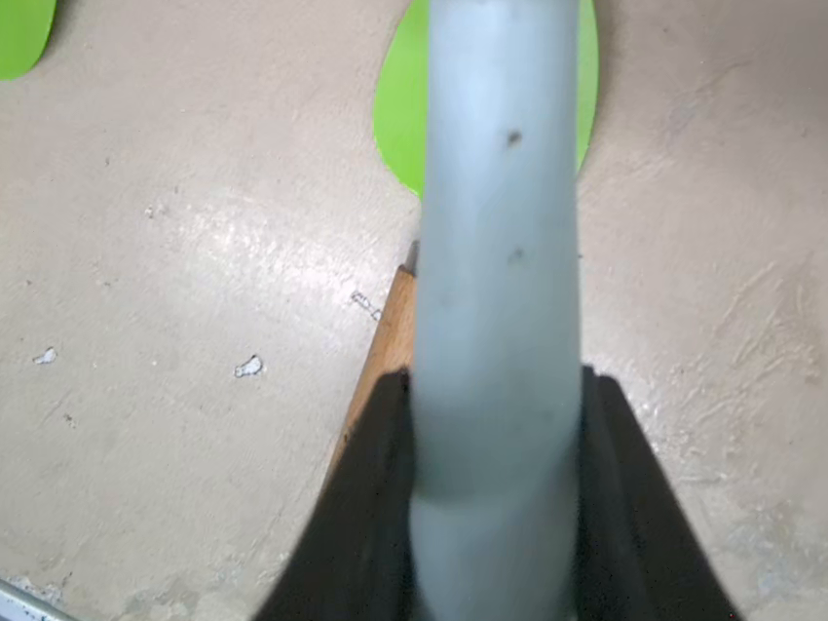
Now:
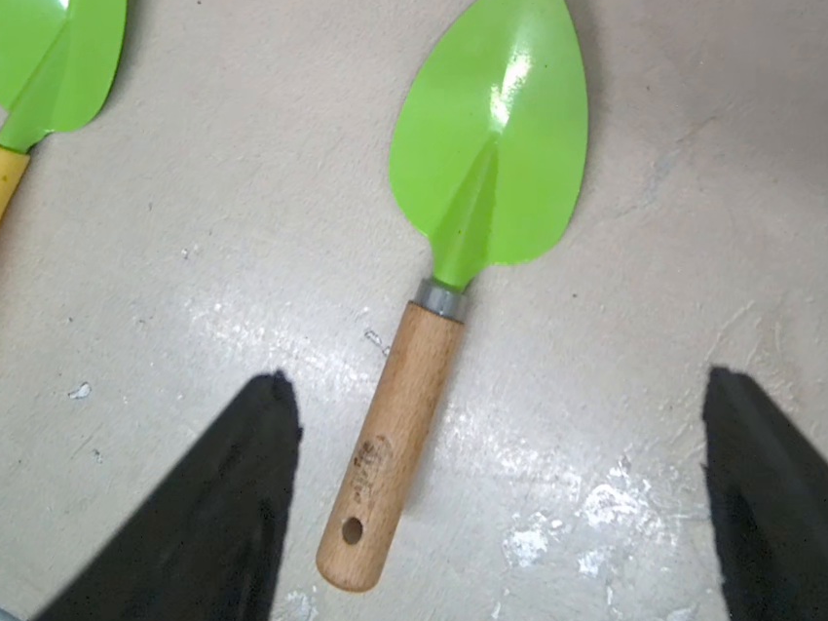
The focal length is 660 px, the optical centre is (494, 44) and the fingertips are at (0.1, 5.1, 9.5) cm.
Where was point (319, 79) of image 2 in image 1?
[289, 22]
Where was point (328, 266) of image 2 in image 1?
[309, 226]
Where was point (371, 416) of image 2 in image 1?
[362, 384]
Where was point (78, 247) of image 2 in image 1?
[30, 205]
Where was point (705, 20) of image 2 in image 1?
out of view
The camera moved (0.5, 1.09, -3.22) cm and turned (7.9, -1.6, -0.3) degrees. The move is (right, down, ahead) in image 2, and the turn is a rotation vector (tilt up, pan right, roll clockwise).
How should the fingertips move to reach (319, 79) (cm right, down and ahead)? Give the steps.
Match in image 1: (289, 22)
Lens distortion: small, but non-square pixels can throw off triangulation
Depth ≈ 27.0 cm
Right of the camera = (x − centre x) × depth / focal length = (319 − 494) × 27.0 / 660 = -7.2 cm
Down from the camera = (y − centre y) × depth / focal length = (79 − 44) × 27.0 / 660 = 1.4 cm
Offset = (right, down, depth) − fingertips = (-7.2, 1.4, 27.0) − (0.1, 5.1, 9.5) = (-7.3, -3.7, 17.5) cm
Between the fingers? no
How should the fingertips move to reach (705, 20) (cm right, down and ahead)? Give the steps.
Match in image 1: out of view, so can't triangulate
Depth ≈ 24.9 cm
Right of the camera = (x − centre x) × depth / focal length = (705 − 494) × 24.9 / 660 = 8.0 cm
Down from the camera = (y − centre y) × depth / focal length = (20 − 44) × 24.9 / 660 = -0.9 cm
Offset = (right, down, depth) − fingertips = (8.0, -0.9, 24.9) − (0.1, 5.1, 9.5) = (7.9, -6.0, 15.4) cm
Between the fingers? no
